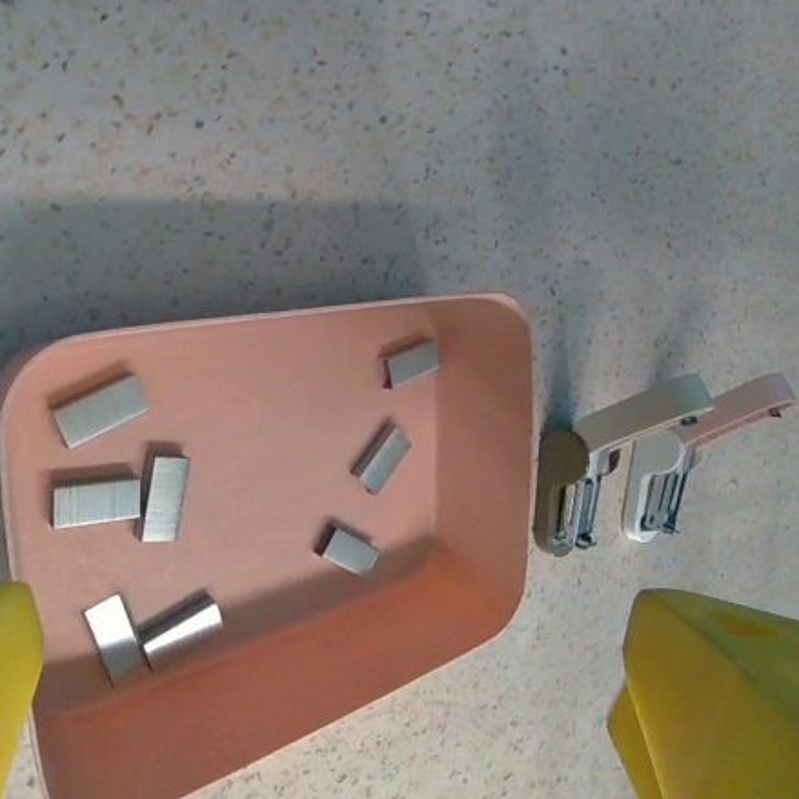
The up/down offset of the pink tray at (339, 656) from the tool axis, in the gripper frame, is 13 centimetres down.
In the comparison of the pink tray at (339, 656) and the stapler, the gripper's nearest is the pink tray.
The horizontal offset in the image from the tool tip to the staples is 7 centimetres left.
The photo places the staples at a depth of 21 centimetres.
